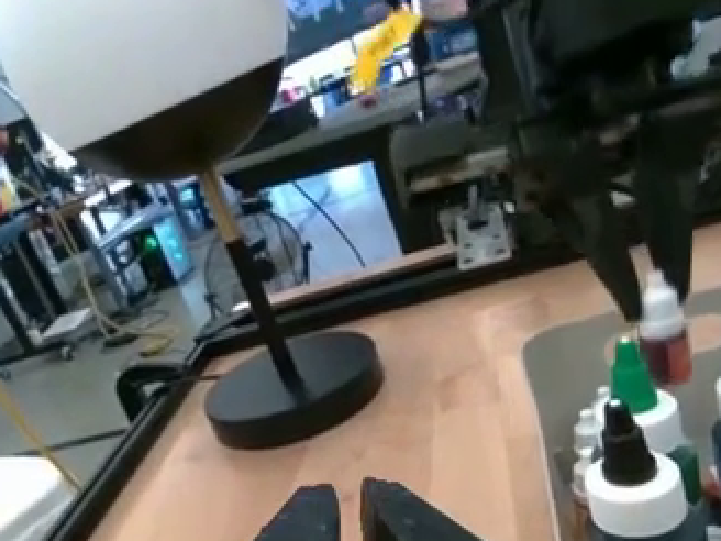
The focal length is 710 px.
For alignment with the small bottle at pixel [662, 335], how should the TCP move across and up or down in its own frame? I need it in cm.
right: 14.3 cm, then down: 2.6 cm
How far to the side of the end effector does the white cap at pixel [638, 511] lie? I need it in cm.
right: 10.1 cm
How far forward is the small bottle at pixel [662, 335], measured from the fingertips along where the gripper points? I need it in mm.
around 174 mm
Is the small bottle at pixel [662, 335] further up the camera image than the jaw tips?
yes
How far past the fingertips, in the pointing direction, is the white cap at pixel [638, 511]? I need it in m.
around 0.094 m
